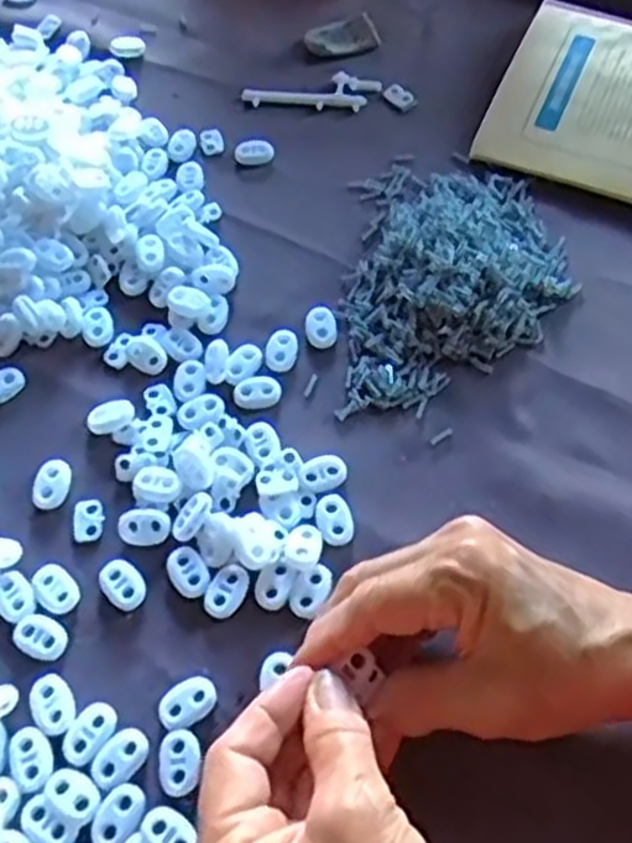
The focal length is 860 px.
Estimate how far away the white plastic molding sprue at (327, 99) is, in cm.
53.6
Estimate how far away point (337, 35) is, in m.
0.555
